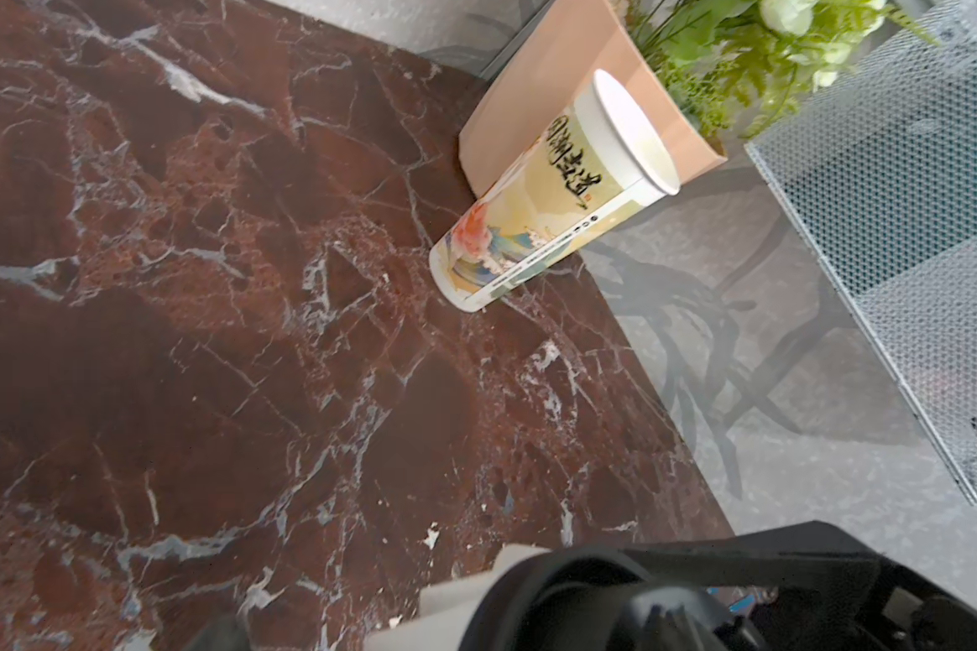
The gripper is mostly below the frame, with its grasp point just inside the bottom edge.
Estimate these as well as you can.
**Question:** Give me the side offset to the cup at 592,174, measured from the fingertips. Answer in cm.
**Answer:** right by 9.0 cm

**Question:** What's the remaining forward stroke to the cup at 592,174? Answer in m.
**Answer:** approx. 0.287 m

